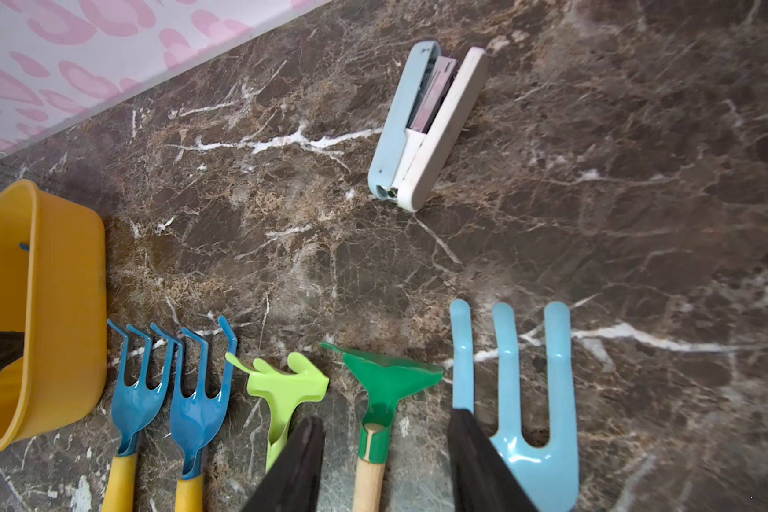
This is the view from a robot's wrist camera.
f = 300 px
How would the gripper need to translate, in its own coordinates, for its tips to touch the stapler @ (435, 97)?
Answer: Shift 3.2 centimetres to the right, 9.3 centimetres up and 16.2 centimetres forward.
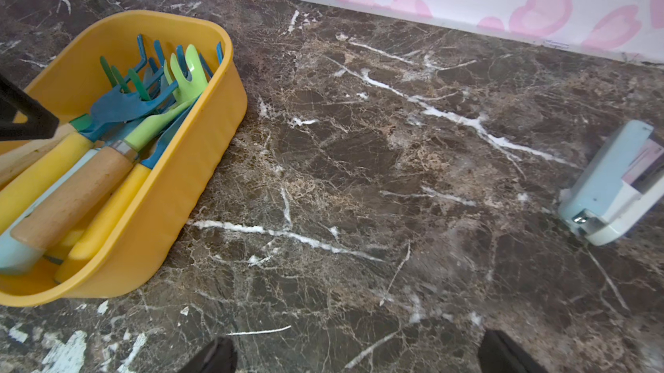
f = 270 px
How would the gripper need to translate, in its own coordinates, for its tips to touch the stapler?
Answer: Shift 19.1 centimetres to the right, 0.3 centimetres up and 12.0 centimetres forward.
